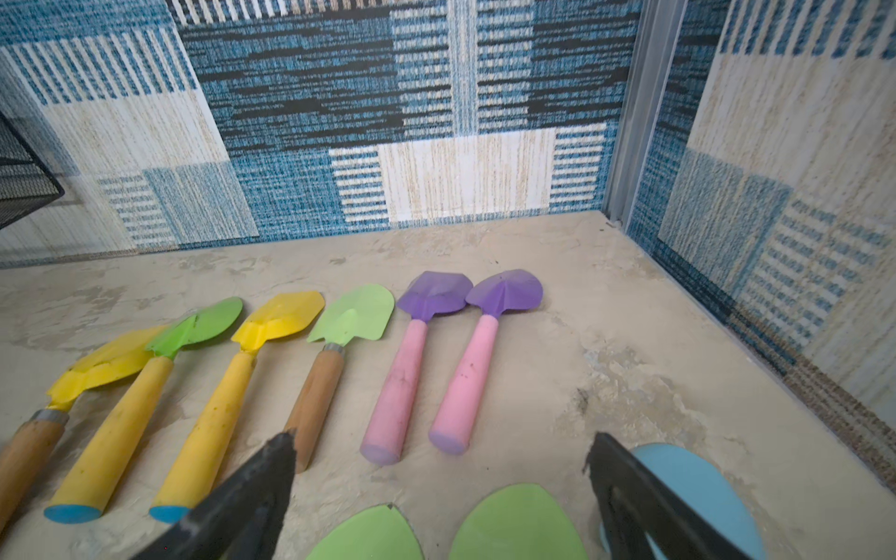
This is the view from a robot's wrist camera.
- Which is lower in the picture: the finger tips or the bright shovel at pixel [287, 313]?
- The finger tips
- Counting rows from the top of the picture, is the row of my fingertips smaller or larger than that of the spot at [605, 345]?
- Larger
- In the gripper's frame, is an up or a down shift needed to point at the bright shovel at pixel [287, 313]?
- Down
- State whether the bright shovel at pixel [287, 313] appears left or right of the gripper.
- Left
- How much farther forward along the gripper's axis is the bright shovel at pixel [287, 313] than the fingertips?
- 18 cm
